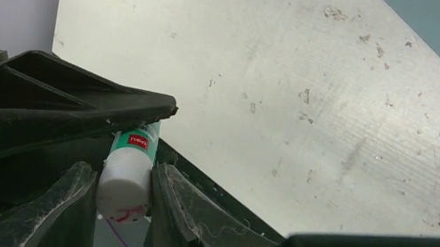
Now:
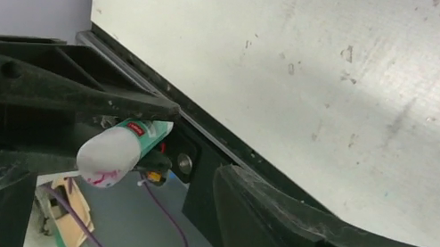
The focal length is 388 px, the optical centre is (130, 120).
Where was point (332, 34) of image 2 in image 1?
[291, 77]
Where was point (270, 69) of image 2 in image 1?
[232, 107]
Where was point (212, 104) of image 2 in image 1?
[176, 139]
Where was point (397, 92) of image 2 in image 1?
[349, 132]
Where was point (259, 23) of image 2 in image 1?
[222, 64]
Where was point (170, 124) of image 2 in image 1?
moved
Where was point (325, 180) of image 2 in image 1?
[285, 213]
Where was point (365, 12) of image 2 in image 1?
[320, 59]
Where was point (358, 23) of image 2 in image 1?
[314, 69]
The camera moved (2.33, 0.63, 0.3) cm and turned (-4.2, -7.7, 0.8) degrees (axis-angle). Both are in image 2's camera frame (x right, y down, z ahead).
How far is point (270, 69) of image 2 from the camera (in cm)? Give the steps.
In image 1: (232, 107)
Lens distortion: small
Corrected for the turn = (232, 107) rotated by (4.2, 7.7, -0.8) degrees = (291, 75)
Shift in x = 291 - 270 = 21 px
Pixels from centre = 291 - 130 = 161 px
Depth = (focal length * move right - pixels from centre * move ahead) / shift = (388 * 2.33 - 161 * 0.3) / 21 = (904.04 - 48.3) / 21 = 855.74 / 21 = 40.7 cm
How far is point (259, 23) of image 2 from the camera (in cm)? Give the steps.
In image 1: (222, 64)
Lens distortion: small
Corrected for the turn = (222, 64) rotated by (4.2, 7.7, -0.8) degrees = (280, 30)
Shift in x = 280 - 259 = 21 px
Pixels from centre = 280 - 130 = 150 px
Depth = (focal length * move right - pixels from centre * move ahead) / shift = (388 * 2.33 - 150 * 0.3) / 21 = (904.04 - 45) / 21 = 859.04 / 21 = 40.9 cm
